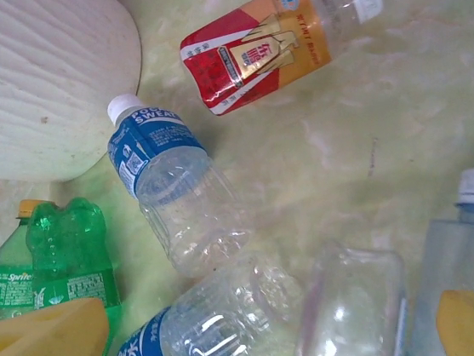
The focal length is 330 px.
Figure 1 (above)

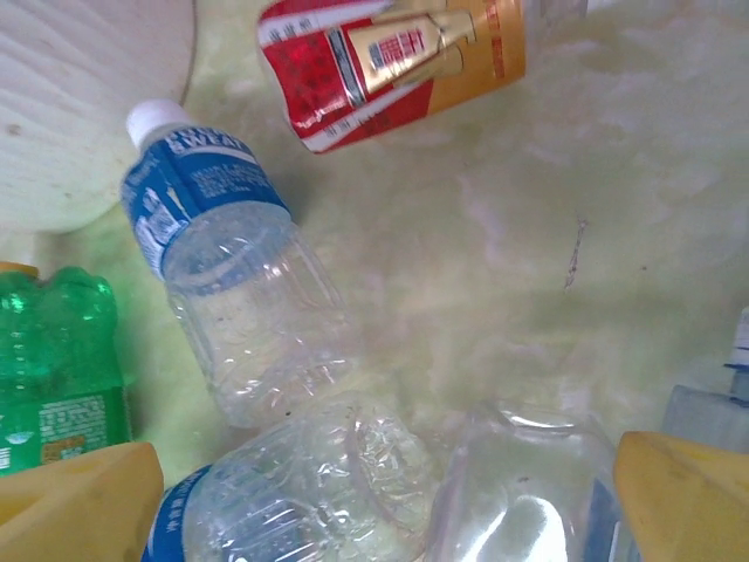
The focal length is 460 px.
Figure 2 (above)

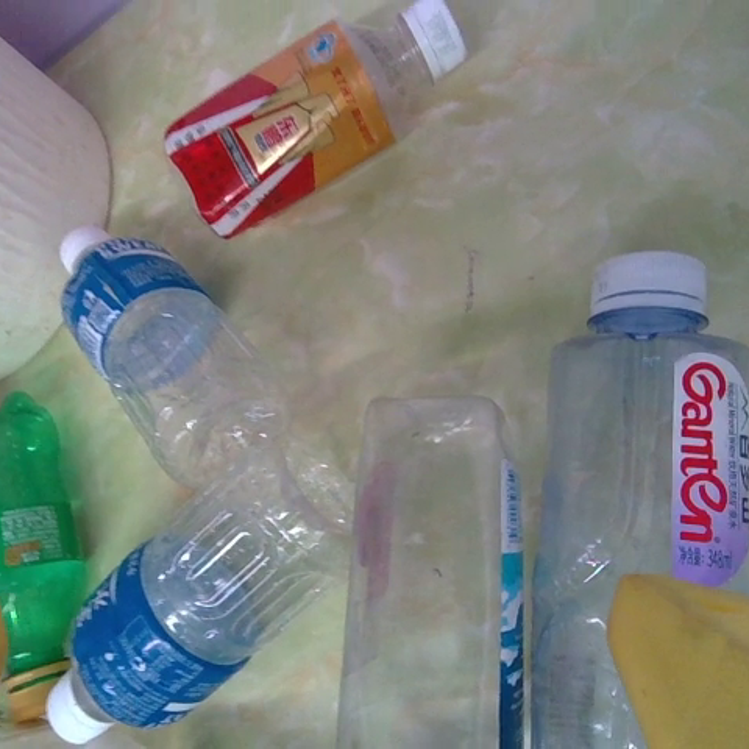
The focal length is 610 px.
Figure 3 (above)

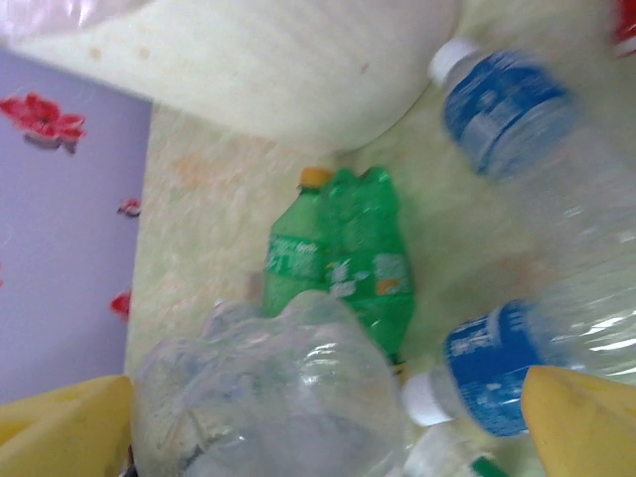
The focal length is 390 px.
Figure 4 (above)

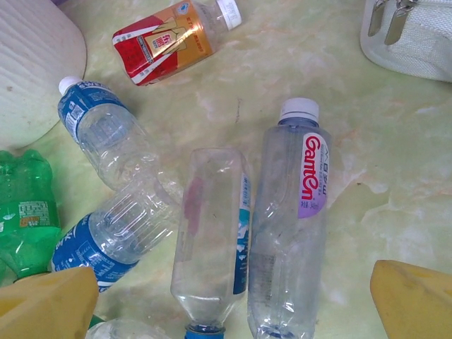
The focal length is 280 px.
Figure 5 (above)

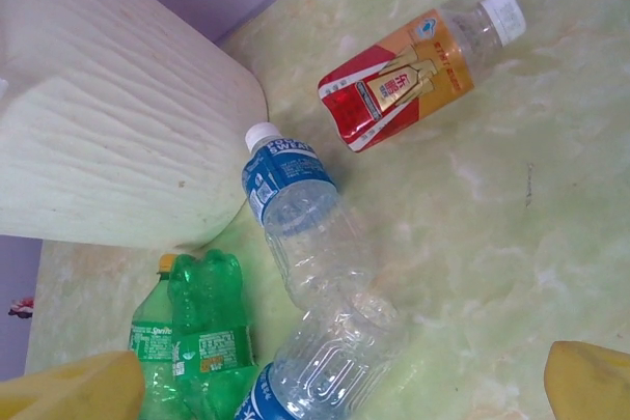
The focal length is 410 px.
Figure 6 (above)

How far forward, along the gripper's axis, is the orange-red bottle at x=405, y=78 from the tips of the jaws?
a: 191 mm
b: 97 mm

a

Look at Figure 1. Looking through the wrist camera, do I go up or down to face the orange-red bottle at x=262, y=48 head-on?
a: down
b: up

b

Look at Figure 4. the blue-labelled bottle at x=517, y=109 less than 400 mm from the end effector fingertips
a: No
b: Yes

b

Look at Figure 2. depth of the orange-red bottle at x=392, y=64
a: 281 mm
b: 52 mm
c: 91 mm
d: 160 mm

d

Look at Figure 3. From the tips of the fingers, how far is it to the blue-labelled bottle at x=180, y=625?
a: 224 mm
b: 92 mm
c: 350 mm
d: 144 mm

d

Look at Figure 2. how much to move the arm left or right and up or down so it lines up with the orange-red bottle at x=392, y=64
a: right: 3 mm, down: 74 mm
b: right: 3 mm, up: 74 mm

b

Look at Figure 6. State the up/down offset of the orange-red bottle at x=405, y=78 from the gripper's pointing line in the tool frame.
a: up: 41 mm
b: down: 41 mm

a

